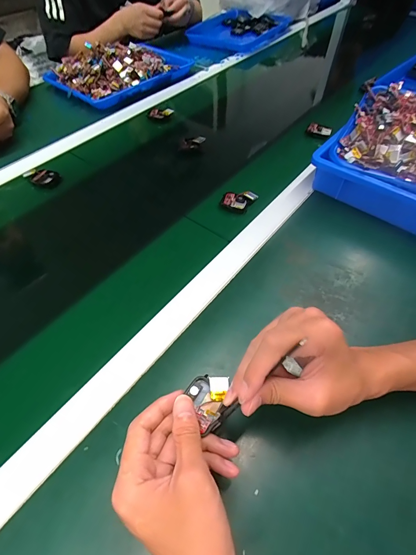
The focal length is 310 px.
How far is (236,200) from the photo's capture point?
0.523 m

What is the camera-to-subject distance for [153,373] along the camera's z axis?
343mm

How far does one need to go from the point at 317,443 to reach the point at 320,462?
16 mm

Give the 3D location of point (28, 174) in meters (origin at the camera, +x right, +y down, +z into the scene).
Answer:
(-0.317, -0.182, 0.548)

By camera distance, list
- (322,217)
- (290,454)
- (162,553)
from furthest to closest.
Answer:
1. (322,217)
2. (290,454)
3. (162,553)

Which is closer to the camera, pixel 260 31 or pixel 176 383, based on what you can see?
pixel 176 383

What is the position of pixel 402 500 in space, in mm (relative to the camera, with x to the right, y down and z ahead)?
(178, 204, 284)

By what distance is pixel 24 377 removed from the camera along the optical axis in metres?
0.363

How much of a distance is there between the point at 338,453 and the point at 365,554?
0.074 meters

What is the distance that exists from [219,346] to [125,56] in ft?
2.552

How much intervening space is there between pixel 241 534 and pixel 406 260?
405mm

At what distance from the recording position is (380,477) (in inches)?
11.55

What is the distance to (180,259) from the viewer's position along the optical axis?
454 millimetres

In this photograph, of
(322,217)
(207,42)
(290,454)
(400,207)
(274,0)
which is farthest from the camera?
(274,0)

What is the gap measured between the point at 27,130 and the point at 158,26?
0.513m

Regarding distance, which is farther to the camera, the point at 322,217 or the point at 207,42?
the point at 207,42

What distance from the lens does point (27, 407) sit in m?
0.351

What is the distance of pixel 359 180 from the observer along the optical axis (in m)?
0.466

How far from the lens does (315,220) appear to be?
1.661ft

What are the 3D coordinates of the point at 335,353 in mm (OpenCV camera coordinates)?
(100, 60, 244)

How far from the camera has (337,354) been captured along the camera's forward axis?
24.5 cm

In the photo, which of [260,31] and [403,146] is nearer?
[403,146]

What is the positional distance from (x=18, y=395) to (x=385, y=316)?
1.476ft
